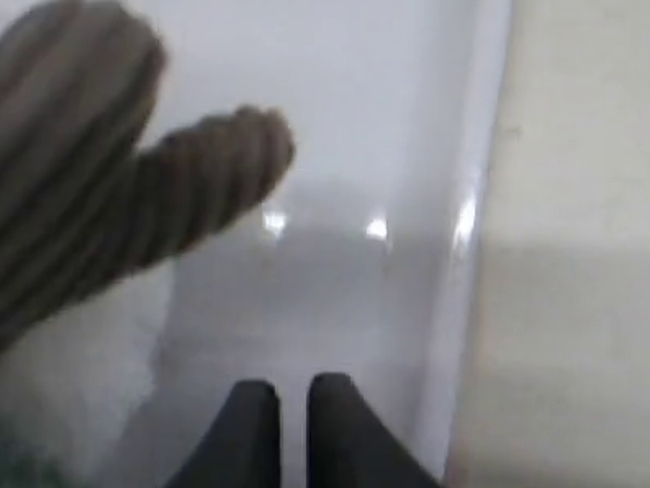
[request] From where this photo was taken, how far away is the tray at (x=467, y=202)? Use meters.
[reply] 0.185
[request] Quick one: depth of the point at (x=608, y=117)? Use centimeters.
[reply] 18.3
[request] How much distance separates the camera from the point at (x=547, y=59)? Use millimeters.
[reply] 186
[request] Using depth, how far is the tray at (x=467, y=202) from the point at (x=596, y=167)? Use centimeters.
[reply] 2.8
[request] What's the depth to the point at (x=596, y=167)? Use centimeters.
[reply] 18.4
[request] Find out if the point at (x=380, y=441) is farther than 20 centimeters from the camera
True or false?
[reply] false
